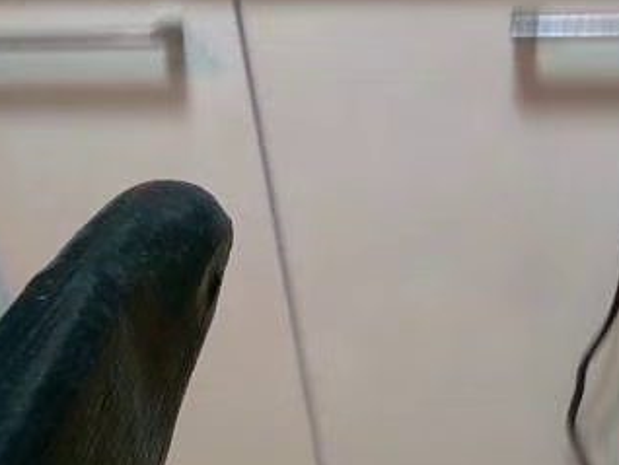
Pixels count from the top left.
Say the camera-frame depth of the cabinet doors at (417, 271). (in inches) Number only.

24.5

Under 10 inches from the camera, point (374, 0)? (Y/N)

N

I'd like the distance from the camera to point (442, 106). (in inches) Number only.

21.0

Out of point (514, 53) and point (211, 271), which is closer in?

point (211, 271)

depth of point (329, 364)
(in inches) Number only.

28.0

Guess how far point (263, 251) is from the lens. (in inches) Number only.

26.0

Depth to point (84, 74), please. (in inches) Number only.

24.2

